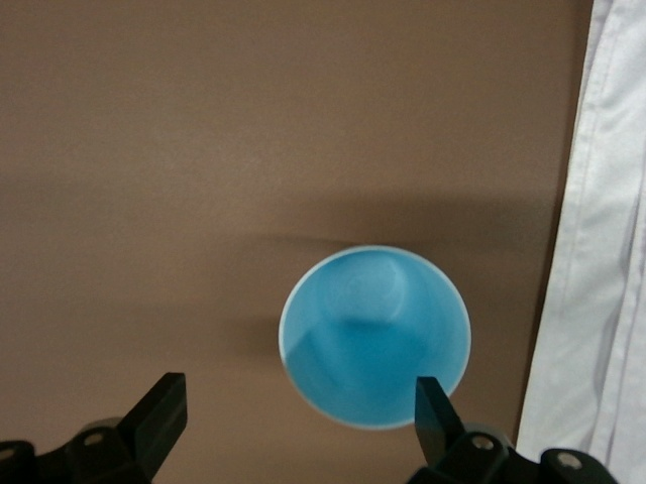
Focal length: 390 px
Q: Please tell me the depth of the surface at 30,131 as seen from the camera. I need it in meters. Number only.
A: 0.234
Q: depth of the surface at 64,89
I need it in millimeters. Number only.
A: 230
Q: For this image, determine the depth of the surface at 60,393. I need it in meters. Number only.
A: 0.254
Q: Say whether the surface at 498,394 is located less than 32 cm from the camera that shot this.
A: Yes
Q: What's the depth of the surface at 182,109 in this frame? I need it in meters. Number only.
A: 0.229
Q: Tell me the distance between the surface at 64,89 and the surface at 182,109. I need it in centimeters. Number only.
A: 7.2
